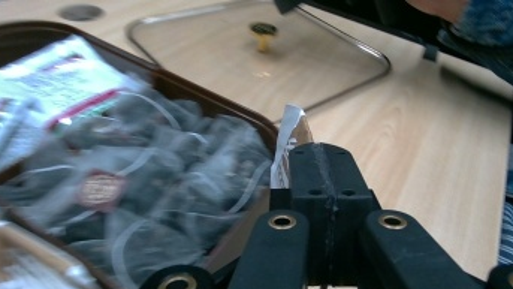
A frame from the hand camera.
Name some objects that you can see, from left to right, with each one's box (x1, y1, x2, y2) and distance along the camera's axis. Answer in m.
- clear plastic bag: [21, 147, 182, 243], 0.166 m
- clear plastic bag: [63, 117, 154, 150], 0.191 m
- clear plastic bag: [105, 88, 206, 132], 0.216 m
- clear plastic bag: [150, 127, 271, 252], 0.179 m
- clear plastic bag: [150, 126, 208, 169], 0.202 m
- clear plastic bag: [203, 115, 254, 154], 0.207 m

